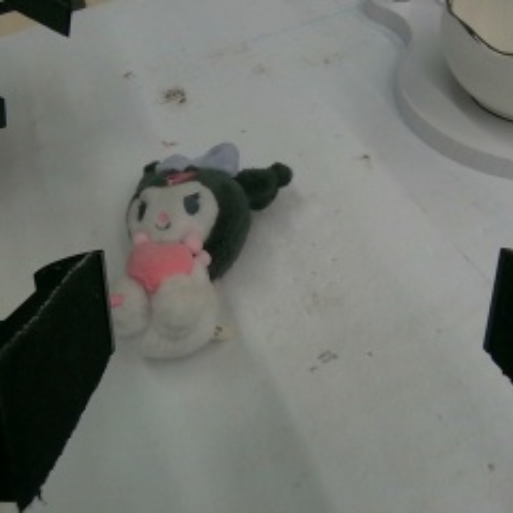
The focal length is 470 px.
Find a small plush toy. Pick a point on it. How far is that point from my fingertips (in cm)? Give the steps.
Where the fingertips would meet: at (286, 283), depth ≈ 11.2 cm
Small plush toy: at (197, 197), depth ≈ 22.3 cm
Forward = object depth − fingertip depth = 22.3 − 11.2 = 11.1 cm
Right of the fingertips ≈ -3.4 cm
Down from the fingertips ≈ -3.4 cm
Distance = √(forward² + right² + down²) = √(11.1² + (-3.4)² + (-3.4)²) = 12.1 cm
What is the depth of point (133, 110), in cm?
35.5
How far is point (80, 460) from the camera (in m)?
0.207
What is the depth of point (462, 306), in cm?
23.8
